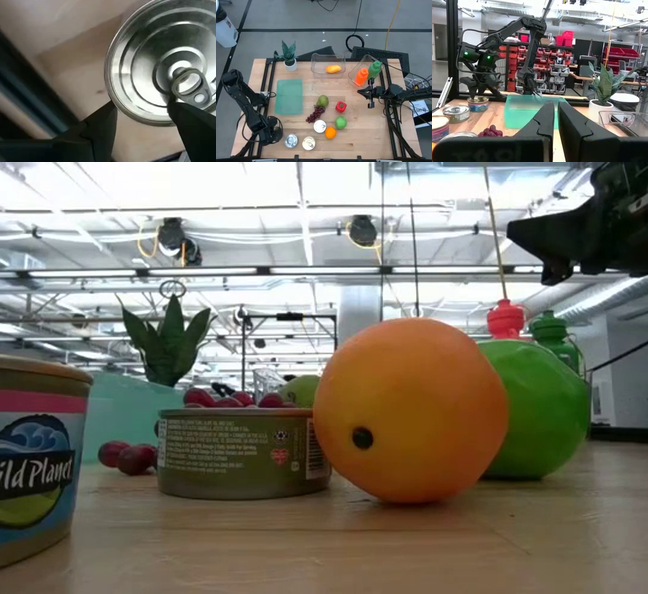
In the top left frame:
For pointing at the can @ (181, 54), the required shift in the wrist image is up.
Horizontally, the can @ (181, 54) is offset from the gripper to the right.
